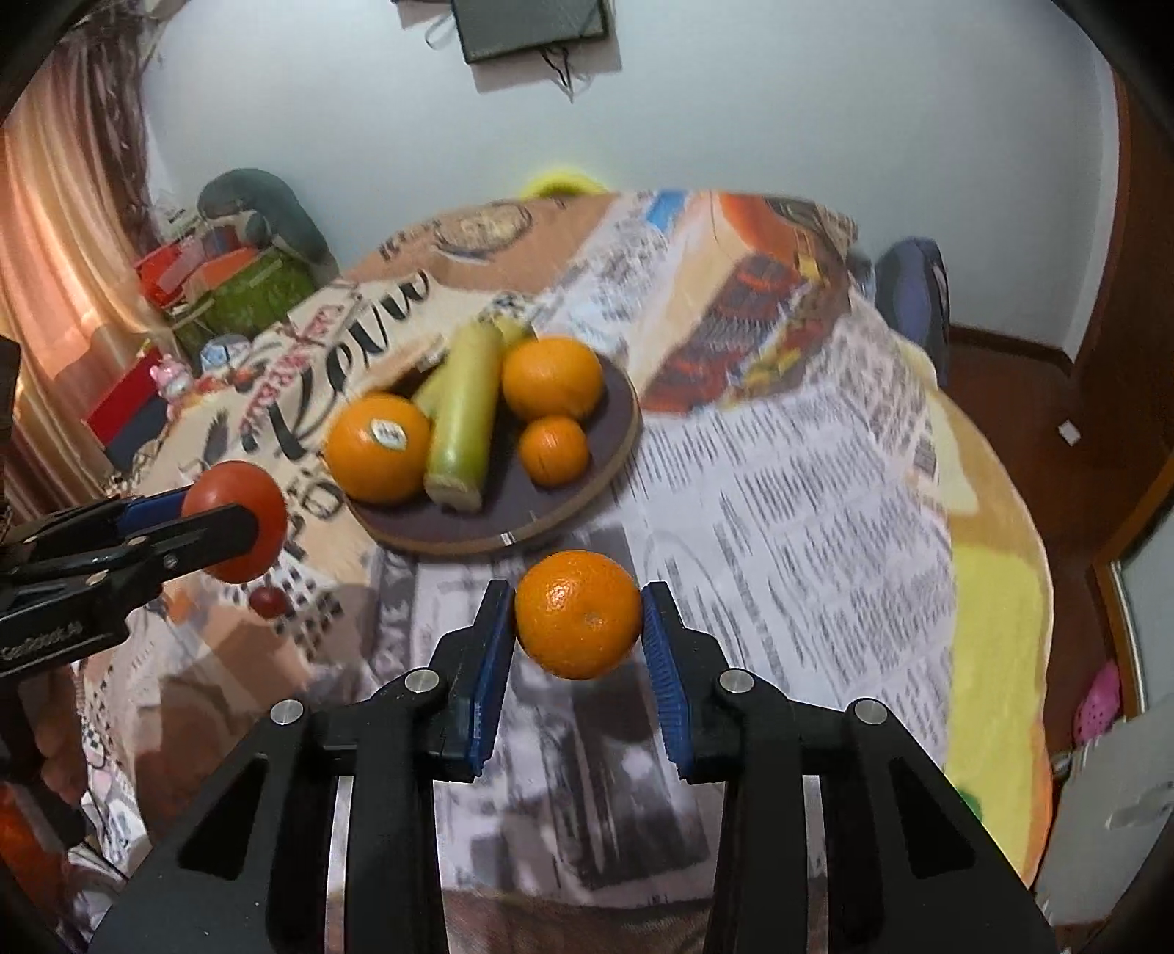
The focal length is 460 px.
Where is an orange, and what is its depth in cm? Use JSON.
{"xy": [577, 604], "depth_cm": 10.6}
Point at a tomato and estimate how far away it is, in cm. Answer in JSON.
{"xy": [234, 481], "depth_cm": 13.5}
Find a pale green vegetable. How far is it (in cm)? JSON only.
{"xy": [462, 428], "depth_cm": 23.8}
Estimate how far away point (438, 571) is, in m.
0.228
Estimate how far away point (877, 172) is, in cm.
86.2
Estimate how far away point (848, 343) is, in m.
0.305
